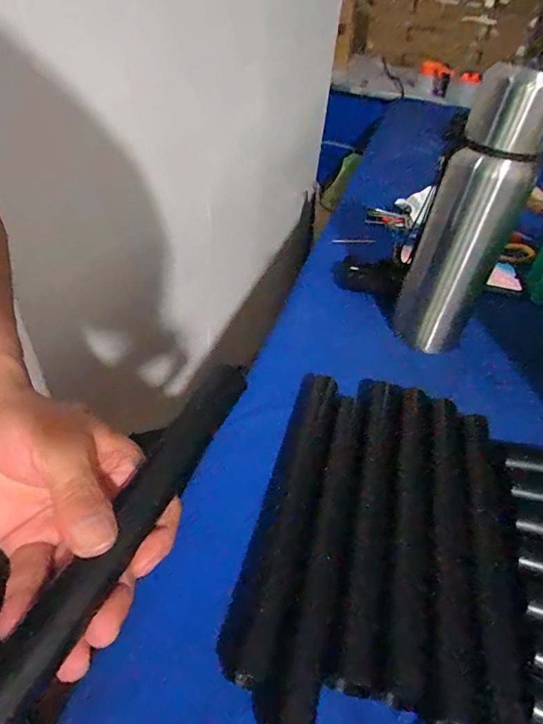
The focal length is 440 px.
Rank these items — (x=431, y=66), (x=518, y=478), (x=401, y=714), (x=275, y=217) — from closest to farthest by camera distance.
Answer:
(x=401, y=714), (x=518, y=478), (x=275, y=217), (x=431, y=66)

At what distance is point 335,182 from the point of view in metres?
1.120

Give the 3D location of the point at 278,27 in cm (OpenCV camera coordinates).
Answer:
(1.5, -70.7, 93.0)

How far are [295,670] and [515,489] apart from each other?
0.196 meters

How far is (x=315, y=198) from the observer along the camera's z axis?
1.227 metres

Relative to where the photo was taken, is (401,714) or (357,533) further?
(357,533)

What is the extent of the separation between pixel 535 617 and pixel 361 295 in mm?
343

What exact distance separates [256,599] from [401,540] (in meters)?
0.099

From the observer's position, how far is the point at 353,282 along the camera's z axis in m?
0.528

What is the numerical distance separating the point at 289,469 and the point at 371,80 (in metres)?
1.549

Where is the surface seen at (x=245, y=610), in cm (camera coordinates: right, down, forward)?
(-1.5, 14.2, 25.7)

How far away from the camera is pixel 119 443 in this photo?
256mm

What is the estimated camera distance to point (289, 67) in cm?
99.9

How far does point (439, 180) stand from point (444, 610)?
0.310 m

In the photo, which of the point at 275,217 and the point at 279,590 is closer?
the point at 279,590

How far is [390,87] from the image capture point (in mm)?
1392

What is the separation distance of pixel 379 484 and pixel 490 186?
0.236 meters

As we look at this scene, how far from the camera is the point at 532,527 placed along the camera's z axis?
0.296 meters

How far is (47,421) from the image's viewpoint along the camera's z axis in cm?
23.2

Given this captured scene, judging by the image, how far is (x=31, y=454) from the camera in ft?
0.723

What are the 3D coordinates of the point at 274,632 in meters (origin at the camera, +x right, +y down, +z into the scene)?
(0.002, 0.150, 0.249)

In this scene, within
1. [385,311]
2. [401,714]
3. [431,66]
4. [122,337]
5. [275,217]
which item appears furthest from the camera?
[431,66]

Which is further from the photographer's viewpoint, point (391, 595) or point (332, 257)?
point (332, 257)
